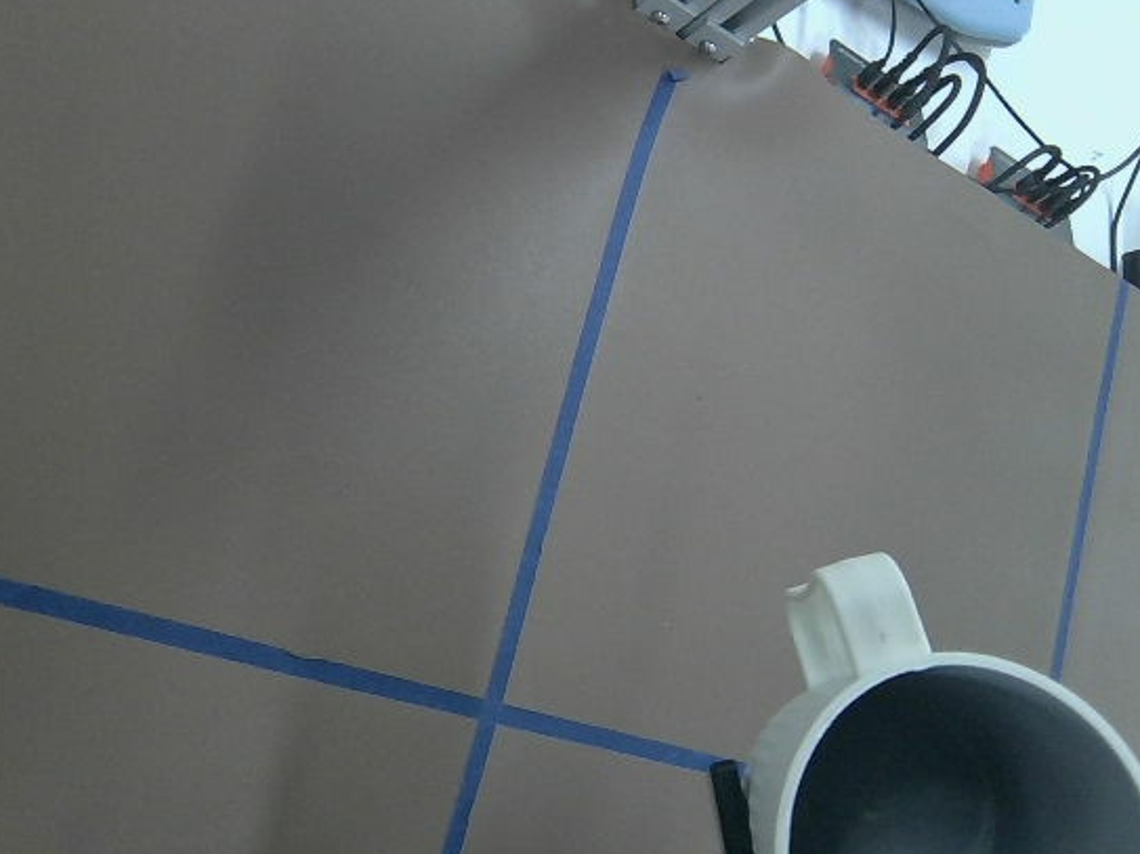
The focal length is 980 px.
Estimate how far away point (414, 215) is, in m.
0.46
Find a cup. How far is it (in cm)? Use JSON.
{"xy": [989, 846], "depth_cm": 27.9}
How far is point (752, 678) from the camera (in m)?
0.54
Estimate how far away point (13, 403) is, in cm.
38.3
